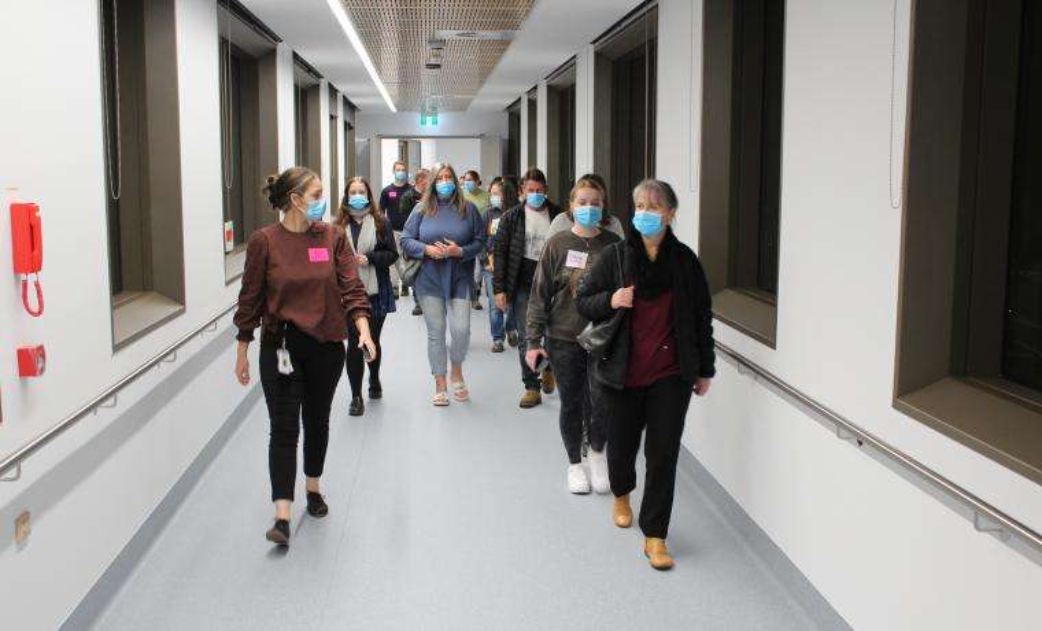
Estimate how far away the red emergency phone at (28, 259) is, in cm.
300.8
